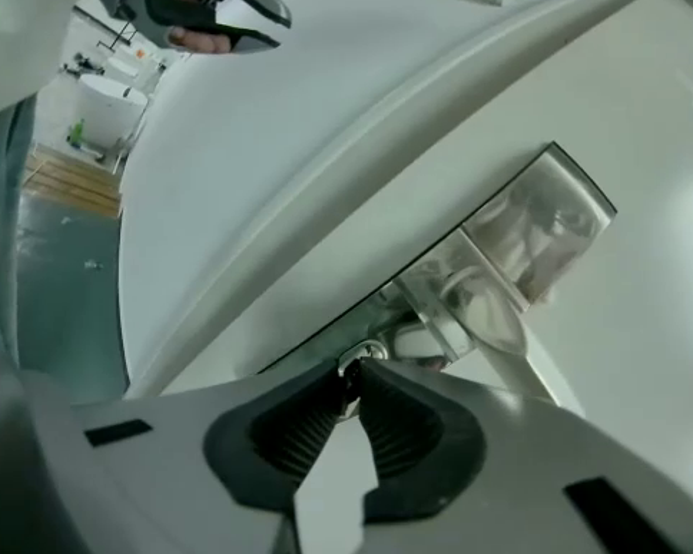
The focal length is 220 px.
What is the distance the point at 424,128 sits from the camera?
0.629ft

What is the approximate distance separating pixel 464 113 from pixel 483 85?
54 mm

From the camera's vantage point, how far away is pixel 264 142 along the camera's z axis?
0.31 metres

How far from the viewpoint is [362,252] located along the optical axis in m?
0.18

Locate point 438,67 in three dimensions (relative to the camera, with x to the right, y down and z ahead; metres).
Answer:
(0.124, -0.273, 0.197)

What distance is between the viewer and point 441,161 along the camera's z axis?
15.9cm

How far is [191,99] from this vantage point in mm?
244

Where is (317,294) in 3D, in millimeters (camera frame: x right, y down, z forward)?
(-27, 16, 198)

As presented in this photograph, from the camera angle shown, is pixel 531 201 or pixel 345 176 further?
pixel 345 176

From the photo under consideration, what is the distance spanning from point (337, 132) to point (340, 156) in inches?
2.09

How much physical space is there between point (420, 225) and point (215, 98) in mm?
381

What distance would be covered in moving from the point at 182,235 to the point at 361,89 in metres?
0.41

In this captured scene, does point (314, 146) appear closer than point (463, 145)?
No

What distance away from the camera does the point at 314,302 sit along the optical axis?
0.20 meters

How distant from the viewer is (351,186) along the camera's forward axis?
0.740 feet

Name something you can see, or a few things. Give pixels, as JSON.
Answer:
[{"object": "lock", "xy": [367, 352]}, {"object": "door handle", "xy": [517, 245]}, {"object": "small shiny key", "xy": [348, 410]}, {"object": "white door", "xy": [660, 151]}]

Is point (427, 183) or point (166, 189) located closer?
point (427, 183)

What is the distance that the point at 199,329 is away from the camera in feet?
1.15
